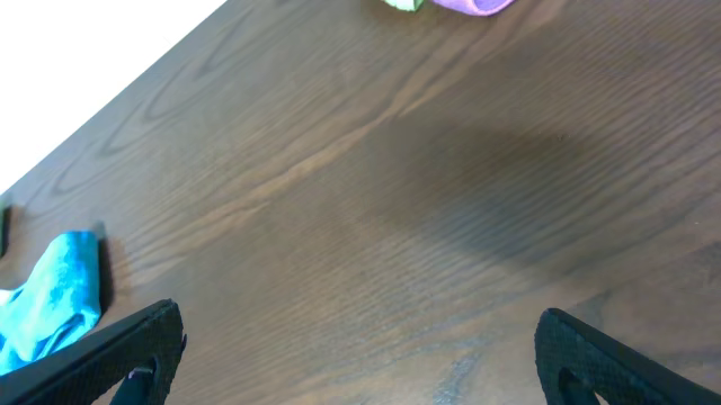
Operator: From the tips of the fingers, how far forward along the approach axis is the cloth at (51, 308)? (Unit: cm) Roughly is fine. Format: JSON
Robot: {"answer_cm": 22}
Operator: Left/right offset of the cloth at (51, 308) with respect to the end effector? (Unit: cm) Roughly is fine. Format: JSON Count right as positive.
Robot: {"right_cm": -32}
